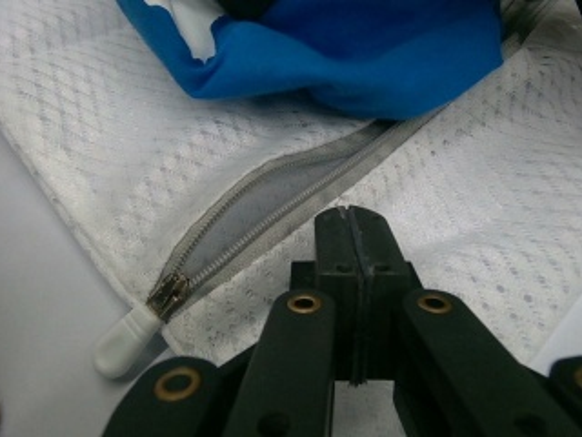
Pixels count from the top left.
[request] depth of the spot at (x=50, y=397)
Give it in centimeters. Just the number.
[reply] 9.8
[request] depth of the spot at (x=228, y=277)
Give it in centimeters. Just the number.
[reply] 9.1
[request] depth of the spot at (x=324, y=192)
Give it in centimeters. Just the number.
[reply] 10.8
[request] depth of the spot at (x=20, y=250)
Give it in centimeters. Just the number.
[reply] 12.0
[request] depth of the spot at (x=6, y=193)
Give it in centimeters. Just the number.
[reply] 13.0
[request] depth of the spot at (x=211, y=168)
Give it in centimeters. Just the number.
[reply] 12.9
